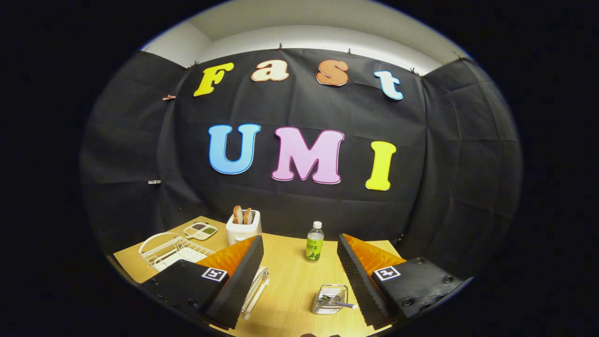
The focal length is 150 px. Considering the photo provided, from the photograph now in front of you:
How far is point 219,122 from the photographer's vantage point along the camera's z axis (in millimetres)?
719

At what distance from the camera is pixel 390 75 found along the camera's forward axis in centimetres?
68.5

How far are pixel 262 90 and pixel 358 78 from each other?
1.865 feet

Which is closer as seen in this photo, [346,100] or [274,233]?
[346,100]

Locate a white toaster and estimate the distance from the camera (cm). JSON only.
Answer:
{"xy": [243, 226], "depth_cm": 49.0}

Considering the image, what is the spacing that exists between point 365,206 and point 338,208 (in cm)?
15.6

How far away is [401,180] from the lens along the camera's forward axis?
29.73 inches

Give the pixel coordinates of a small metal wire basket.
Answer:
(330,299)

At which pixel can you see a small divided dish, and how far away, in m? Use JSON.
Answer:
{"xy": [200, 230], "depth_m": 0.592}

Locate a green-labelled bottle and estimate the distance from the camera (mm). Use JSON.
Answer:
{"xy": [314, 243], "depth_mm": 480}

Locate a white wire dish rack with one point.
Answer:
(174, 250)

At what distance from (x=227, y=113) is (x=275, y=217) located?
0.71 metres

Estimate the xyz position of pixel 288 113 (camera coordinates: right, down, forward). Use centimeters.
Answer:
(-7.4, -35.3, 71.6)

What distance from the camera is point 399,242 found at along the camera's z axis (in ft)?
2.70

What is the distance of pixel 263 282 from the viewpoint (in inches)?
14.17

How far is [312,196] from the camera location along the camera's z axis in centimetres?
75.3

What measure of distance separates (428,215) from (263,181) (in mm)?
974

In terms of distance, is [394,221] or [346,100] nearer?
[346,100]

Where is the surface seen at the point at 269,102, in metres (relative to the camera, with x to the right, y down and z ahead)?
(-0.181, -0.436, 0.711)

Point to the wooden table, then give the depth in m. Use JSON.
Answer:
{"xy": [290, 271], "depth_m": 0.448}

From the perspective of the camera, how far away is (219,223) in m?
0.74

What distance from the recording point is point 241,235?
46.4cm
